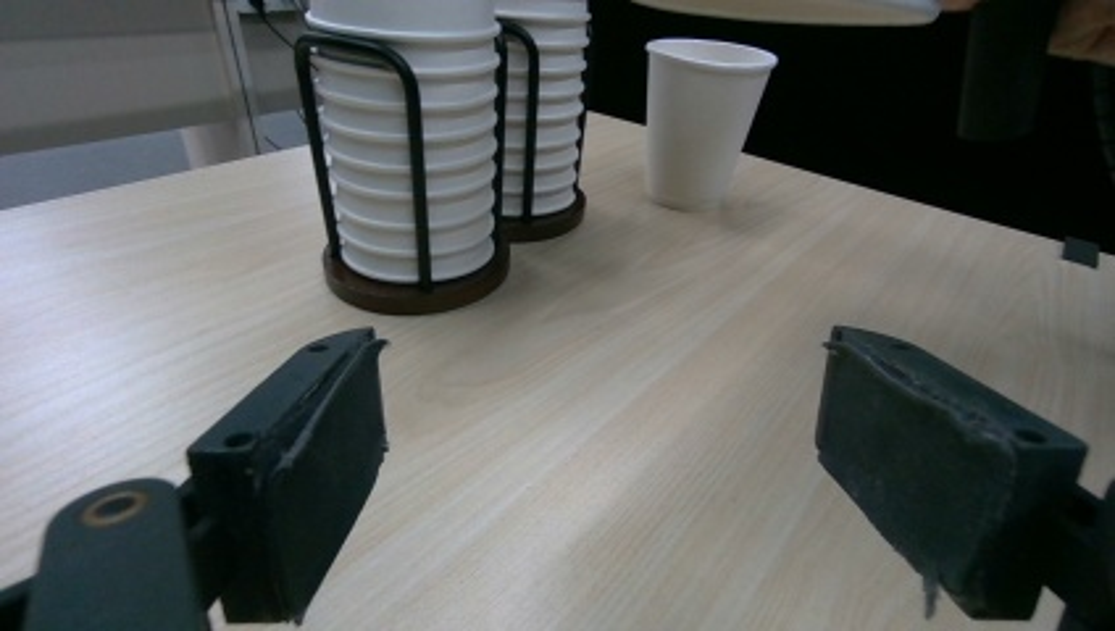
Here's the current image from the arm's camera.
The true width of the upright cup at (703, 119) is 6.9 centimeters.
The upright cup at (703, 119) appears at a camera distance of 37.6 centimeters.
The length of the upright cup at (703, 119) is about 11.8 centimeters.
